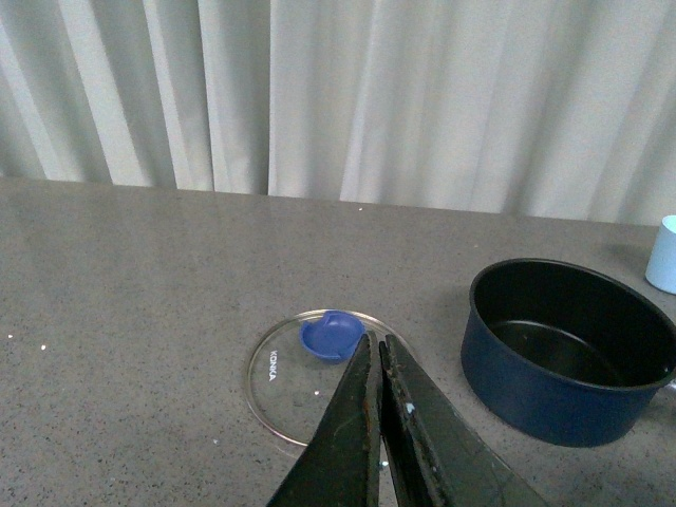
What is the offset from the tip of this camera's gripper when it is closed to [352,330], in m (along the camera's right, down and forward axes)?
(0.005, 0.043, 0.287)

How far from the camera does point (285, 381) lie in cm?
39.7

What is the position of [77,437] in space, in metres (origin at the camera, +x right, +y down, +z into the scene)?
(-0.213, 0.146, 0.343)

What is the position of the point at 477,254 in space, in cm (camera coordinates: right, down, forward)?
(20.2, -0.9, 60.2)

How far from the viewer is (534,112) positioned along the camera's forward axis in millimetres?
639

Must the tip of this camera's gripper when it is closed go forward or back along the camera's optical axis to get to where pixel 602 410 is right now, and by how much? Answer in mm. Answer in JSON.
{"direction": "forward", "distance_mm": 208}

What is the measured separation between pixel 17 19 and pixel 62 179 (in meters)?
0.26

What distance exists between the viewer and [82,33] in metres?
0.62

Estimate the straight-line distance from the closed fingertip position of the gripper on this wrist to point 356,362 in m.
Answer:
0.02

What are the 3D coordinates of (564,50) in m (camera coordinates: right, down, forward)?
(0.323, -0.297, 0.591)

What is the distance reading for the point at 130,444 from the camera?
33.8 cm

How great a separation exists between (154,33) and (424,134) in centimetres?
42.7

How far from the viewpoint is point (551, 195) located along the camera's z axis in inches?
27.12

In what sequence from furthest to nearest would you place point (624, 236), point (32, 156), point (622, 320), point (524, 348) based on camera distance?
point (32, 156), point (624, 236), point (524, 348), point (622, 320)

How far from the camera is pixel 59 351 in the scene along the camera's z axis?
1.406 feet

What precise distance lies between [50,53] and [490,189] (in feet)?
2.49

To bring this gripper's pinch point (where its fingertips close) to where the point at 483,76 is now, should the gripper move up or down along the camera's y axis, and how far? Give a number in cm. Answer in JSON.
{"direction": "up", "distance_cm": 28.4}

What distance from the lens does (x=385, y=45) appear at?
0.60 m

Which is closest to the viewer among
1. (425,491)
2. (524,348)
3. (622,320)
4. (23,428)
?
(425,491)

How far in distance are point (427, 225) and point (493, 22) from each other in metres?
0.30

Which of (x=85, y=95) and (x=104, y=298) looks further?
(x=85, y=95)

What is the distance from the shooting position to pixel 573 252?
0.61 metres

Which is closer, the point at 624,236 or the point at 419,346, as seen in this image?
the point at 419,346

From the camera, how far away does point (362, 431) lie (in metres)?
0.07

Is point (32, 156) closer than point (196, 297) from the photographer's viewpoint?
No

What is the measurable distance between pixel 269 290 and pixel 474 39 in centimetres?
44.0

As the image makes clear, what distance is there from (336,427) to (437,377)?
0.36 m
